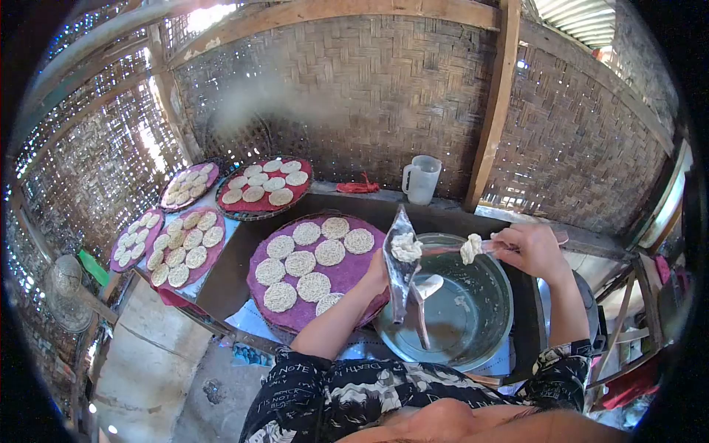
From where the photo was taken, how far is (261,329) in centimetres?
64.2

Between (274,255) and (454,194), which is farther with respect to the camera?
(454,194)

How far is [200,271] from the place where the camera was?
0.522 metres

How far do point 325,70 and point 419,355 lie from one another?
3.129 ft

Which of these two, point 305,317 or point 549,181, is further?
point 549,181

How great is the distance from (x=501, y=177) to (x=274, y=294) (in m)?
0.918

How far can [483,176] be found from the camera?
0.694 metres

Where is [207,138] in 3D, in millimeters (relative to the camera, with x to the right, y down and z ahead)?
(-782, -447, 962)

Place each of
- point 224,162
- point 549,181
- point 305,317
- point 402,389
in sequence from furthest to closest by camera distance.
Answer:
point 224,162, point 549,181, point 305,317, point 402,389

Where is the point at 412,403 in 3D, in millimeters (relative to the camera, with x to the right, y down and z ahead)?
(74, 229, 213)

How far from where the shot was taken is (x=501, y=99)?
1.566 feet

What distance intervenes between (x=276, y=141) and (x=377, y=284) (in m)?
0.774

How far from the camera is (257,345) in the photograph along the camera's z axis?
59.6 cm

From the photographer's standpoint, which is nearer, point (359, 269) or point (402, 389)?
point (402, 389)

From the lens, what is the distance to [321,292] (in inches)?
20.20

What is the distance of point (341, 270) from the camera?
562 millimetres

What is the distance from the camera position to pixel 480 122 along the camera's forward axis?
639 mm

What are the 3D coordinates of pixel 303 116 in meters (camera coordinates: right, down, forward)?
(-0.197, -0.411, 0.797)

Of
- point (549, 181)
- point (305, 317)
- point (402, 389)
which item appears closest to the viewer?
point (402, 389)

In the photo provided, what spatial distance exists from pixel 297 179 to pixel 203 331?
1.300 metres

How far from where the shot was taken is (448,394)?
222mm

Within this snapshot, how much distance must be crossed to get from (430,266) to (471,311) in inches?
8.63

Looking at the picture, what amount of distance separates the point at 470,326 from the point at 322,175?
33.88 inches
